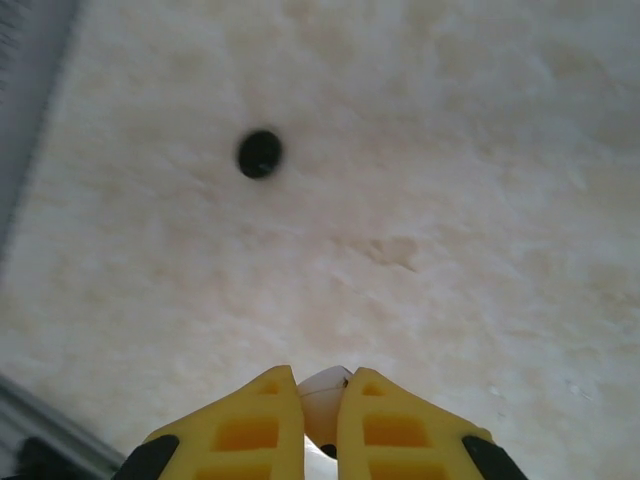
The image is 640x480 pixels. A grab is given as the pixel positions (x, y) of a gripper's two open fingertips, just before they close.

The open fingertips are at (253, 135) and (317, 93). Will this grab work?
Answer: No

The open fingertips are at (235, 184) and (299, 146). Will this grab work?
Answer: Yes

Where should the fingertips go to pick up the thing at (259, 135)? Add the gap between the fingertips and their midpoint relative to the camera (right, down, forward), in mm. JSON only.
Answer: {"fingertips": [[245, 187], [283, 128]], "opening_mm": 69, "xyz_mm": [-55, -85, 389]}

